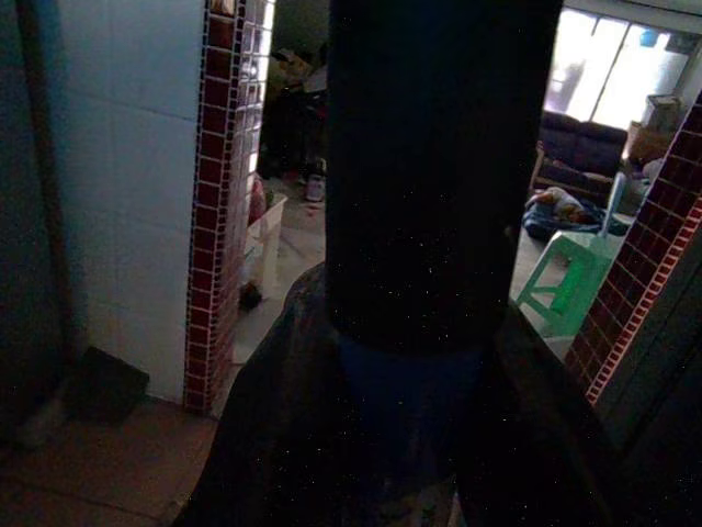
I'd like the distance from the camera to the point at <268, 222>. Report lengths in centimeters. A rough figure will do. 130 cm
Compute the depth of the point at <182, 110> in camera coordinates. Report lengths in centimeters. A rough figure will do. 78 cm
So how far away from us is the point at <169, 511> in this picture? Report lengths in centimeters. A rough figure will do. 85 cm
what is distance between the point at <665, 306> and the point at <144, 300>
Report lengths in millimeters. 1016 mm
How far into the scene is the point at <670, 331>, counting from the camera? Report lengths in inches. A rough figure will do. 31 in
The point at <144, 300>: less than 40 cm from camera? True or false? false
